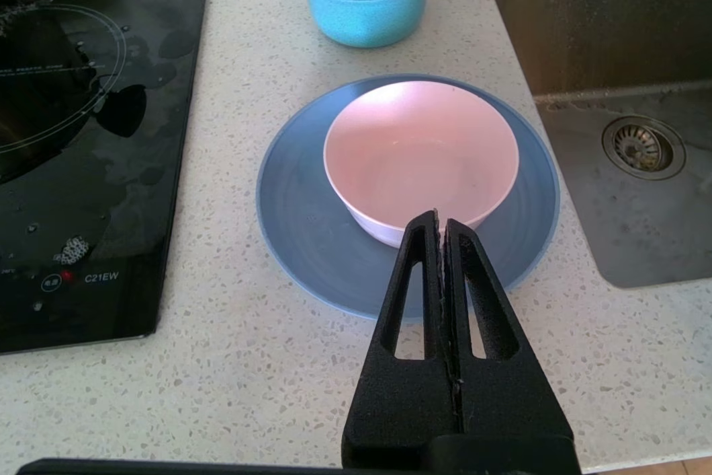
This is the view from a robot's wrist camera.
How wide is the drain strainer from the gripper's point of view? Best guess: 4.4 in.
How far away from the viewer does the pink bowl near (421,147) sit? That's 12.1 in.
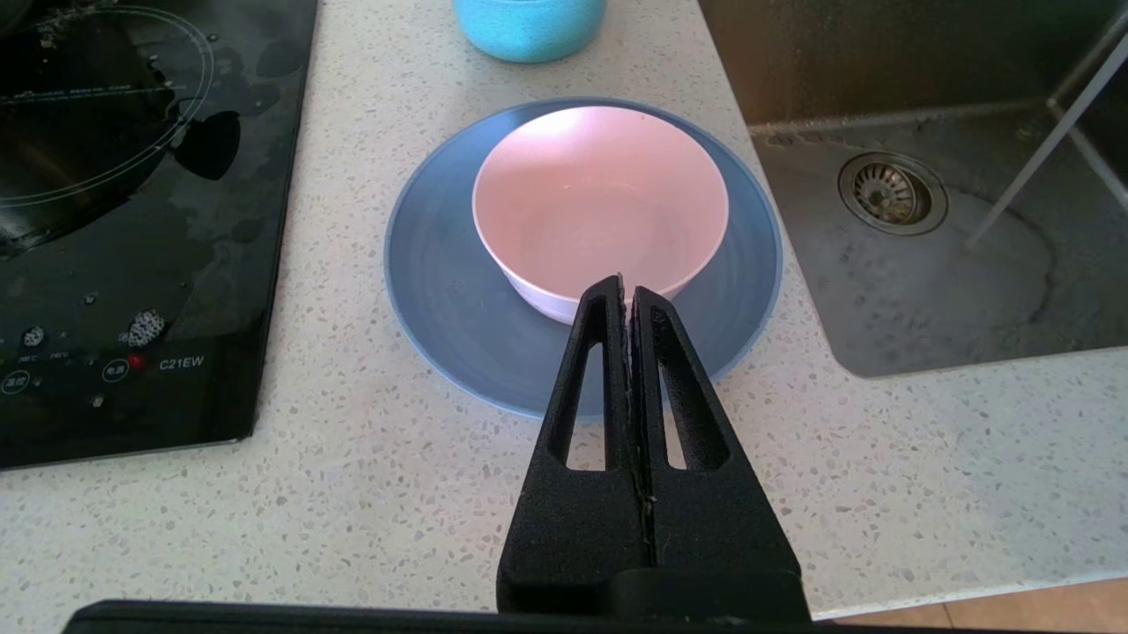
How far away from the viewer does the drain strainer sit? That's 23.7 in.
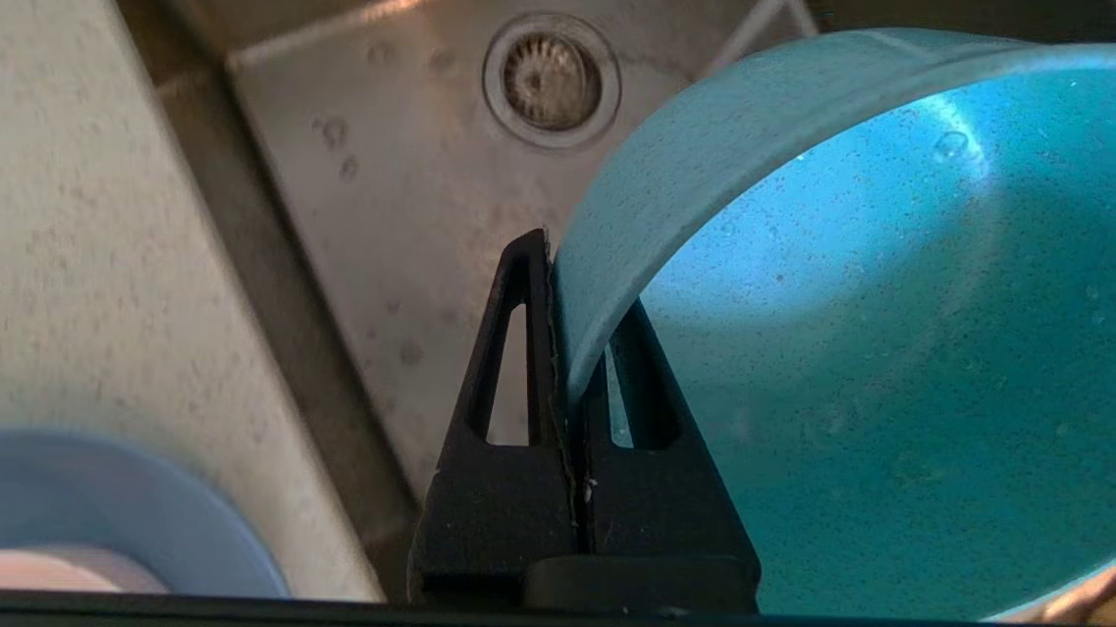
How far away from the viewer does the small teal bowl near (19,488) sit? That's 8.5 in.
